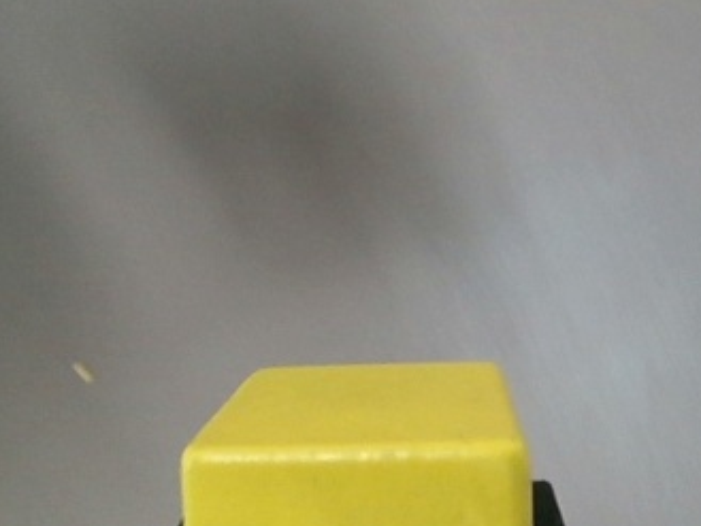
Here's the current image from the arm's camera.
<question>Is pixel x=258, y=294 farther from the camera than pixel x=286, y=384, or is it the other way around?</question>
<answer>pixel x=258, y=294</answer>
<question>i need the depth for pixel x=535, y=109
Measure in centimeters. Number only.</question>
<answer>34.1</answer>
<question>Would pixel x=37, y=20 be more than 80 centimeters from the camera in this shot?</question>
<answer>no</answer>
<question>What distance separates pixel x=258, y=294 from pixel x=75, y=495? Measure in centimeters. Number only.</question>
<answer>12.3</answer>
<question>In three-dimensional space, how far apart are pixel x=667, y=354 and pixel x=37, y=20? Measure in centimeters. Number only.</question>
<answer>30.7</answer>
<question>Give the depth of pixel x=75, y=495 relative to the camera. Measure in centimeters. Number only.</question>
<answer>38.4</answer>
